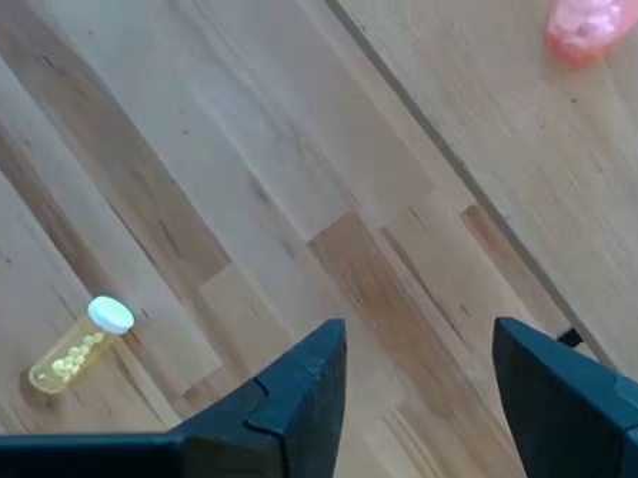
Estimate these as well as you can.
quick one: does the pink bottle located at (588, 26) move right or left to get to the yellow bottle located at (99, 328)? left
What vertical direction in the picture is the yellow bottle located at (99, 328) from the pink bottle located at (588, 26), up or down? down
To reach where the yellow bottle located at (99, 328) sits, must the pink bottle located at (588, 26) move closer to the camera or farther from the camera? farther
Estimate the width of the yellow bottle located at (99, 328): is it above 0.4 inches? yep
